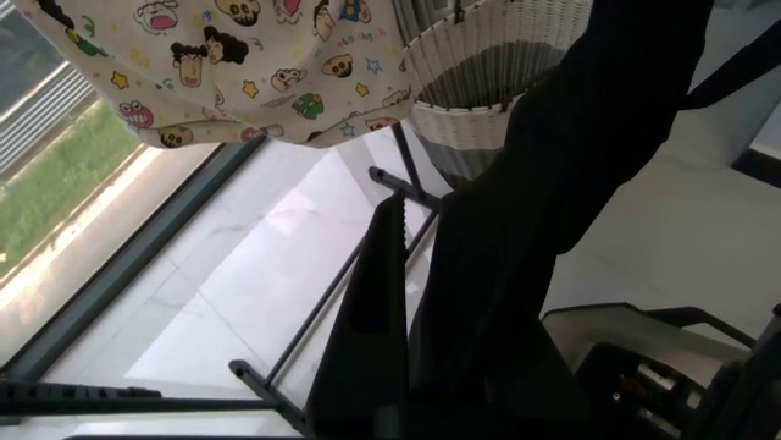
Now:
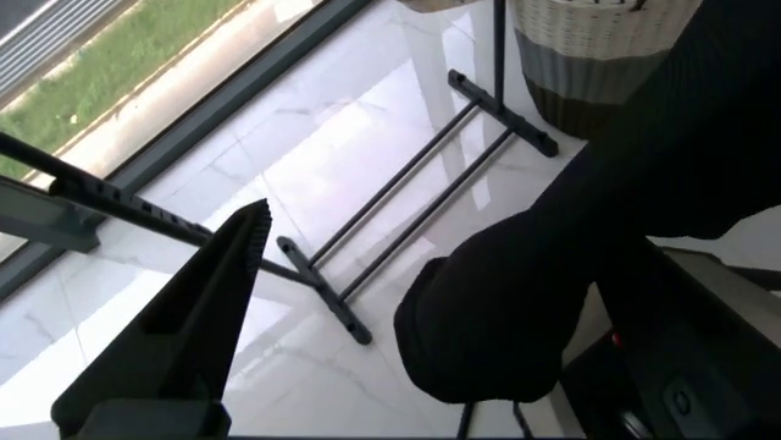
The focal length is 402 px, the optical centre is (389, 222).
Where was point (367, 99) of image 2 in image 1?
[298, 206]
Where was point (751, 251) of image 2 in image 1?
[664, 283]
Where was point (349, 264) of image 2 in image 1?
[306, 372]
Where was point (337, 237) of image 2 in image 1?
[289, 349]
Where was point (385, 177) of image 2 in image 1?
[326, 278]
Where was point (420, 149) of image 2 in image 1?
[355, 245]
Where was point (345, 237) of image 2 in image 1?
[298, 346]
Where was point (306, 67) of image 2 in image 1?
[236, 184]
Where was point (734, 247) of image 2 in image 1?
[650, 283]
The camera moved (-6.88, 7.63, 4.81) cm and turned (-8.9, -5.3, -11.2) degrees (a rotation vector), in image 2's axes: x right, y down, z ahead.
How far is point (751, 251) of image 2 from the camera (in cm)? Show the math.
In image 1: (664, 283)
Lens distortion: small
Without the rotation = (664, 283) rotated by (8.9, 5.3, 11.2) degrees = (703, 281)
Shift in x = 703 − 751 = -48 px
Pixels from centre = 703 − 389 = 314 px
Depth = (focal length × move right − pixels from centre × move ahead) ÷ shift = (402 × (-6.88) − 314 × 4.81) ÷ (-48) = (-2765.76 − 1510.34) ÷ (-48) = -4276.1 ÷ (-48) = 89.1 cm
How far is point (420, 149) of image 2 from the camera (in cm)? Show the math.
In image 1: (355, 245)
Lens distortion: small
Without the rotation = (355, 245) rotated by (8.9, 5.3, 11.2) degrees = (394, 179)
Shift in y = 179 − 149 = 30 px
Pixels from centre = 179 − 222 = -43 px
Depth = (focal length × move down − pixels from centre × move ahead) ÷ shift = (402 × 7.63 − (-43) × 4.81) ÷ 30 = (3067.26 − (-206.83)) ÷ 30 = 3274.09 ÷ 30 = 109.1 cm
